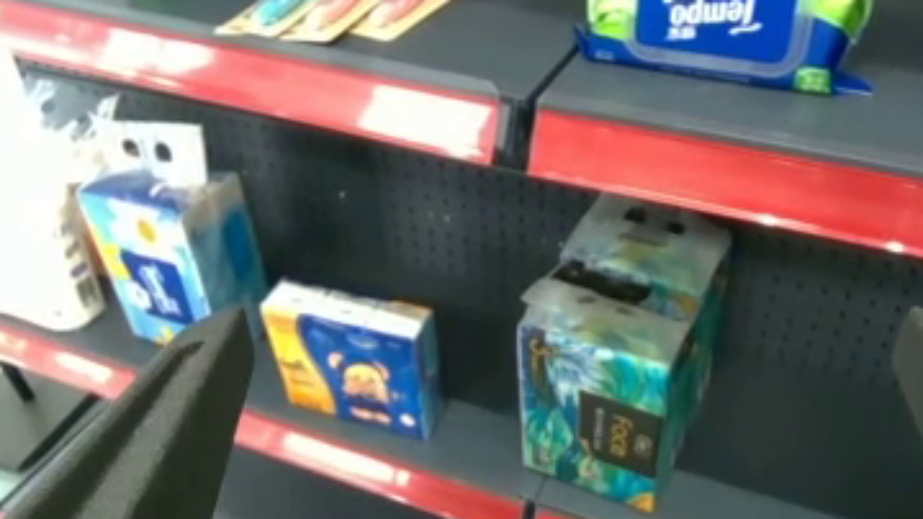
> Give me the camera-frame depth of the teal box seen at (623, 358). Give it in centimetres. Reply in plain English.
The teal box seen at (623, 358) has a depth from the camera of 64.6 centimetres.
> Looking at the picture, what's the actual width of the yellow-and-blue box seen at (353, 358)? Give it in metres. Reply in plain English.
The estimated width of the yellow-and-blue box seen at (353, 358) is 0.159 metres.
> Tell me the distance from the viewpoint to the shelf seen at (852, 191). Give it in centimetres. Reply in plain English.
The estimated depth of the shelf seen at (852, 191) from the camera is 45.8 centimetres.
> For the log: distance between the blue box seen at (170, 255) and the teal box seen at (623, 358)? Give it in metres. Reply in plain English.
The straight-line distance between the blue box seen at (170, 255) and the teal box seen at (623, 358) is 0.439 metres.
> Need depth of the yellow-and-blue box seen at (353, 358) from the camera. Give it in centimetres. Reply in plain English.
The depth of the yellow-and-blue box seen at (353, 358) is 75.6 centimetres.
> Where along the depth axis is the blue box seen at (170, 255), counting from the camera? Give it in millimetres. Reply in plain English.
The blue box seen at (170, 255) has a depth from the camera of 785 millimetres.
